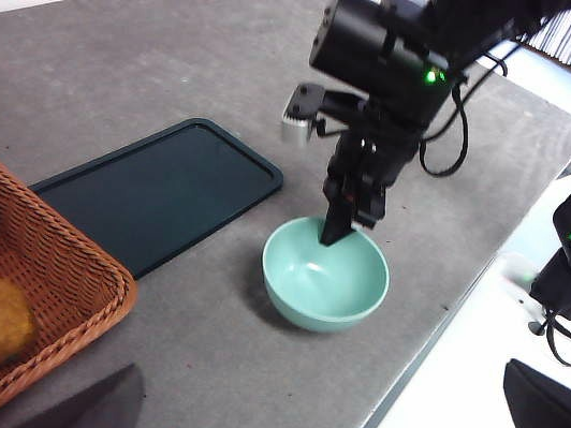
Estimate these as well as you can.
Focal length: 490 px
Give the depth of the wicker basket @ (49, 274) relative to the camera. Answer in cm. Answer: Looks like 43.6 cm.
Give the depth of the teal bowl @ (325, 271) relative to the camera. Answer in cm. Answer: Looks like 50.1 cm.
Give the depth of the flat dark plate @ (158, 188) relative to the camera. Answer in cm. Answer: Looks like 55.8 cm.
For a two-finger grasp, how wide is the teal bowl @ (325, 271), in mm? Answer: I'd estimate 121 mm.
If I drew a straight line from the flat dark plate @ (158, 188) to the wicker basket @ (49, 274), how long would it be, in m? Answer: Roughly 0.164 m.
